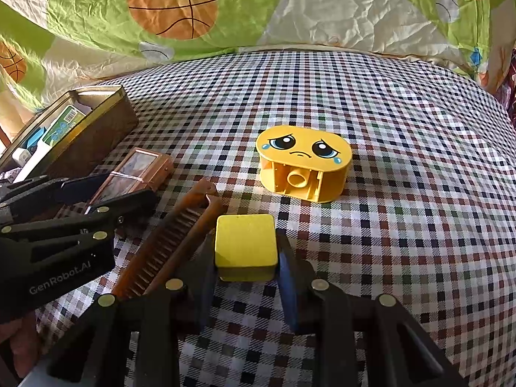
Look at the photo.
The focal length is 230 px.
Prompt: the yellow block, width
No need to be exact. Don't use digits.
Response: three centimetres

Prompt: For the log: distance between the yellow block located at (245,245) and the yellow sad-face brick located at (303,162)? No need to be exact. Don't use digits.
Response: six centimetres

Prompt: Which is nearest the camera out of the yellow sad-face brick and the yellow block?
Response: the yellow block

